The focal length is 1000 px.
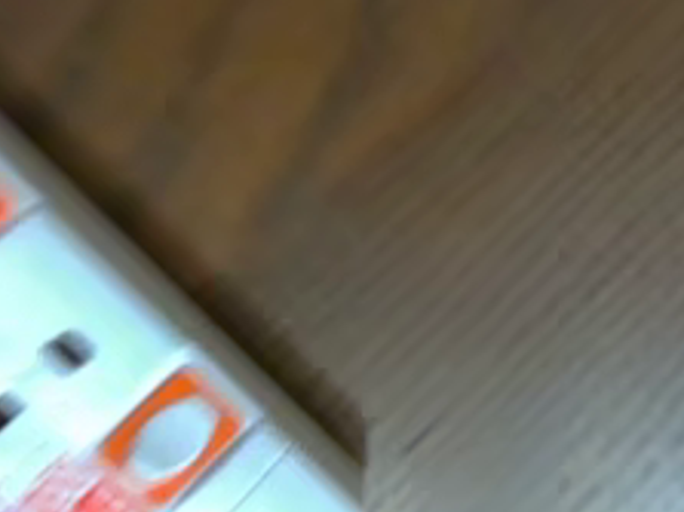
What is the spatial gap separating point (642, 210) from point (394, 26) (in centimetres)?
6.2

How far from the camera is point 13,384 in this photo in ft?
0.605

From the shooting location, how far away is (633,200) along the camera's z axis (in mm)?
196

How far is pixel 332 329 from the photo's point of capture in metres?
0.206

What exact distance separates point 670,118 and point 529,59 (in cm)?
3.1

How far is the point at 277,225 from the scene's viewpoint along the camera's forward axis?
0.661ft

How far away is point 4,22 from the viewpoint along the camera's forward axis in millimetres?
196

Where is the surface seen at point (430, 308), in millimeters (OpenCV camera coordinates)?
(19, 11, 204)

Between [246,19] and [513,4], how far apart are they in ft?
0.165

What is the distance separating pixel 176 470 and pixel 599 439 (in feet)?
0.281

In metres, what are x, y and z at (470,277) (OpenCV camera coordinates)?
(0.027, 0.004, 0.202)

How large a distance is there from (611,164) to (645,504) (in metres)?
0.076

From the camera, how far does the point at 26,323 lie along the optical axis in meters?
0.184

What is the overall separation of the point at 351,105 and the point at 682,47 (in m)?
0.066

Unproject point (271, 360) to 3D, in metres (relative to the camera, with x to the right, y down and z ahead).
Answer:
(-0.013, 0.021, 0.208)

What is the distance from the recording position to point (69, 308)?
18.5 centimetres

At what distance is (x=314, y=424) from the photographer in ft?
0.681

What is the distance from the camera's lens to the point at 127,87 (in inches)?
7.76
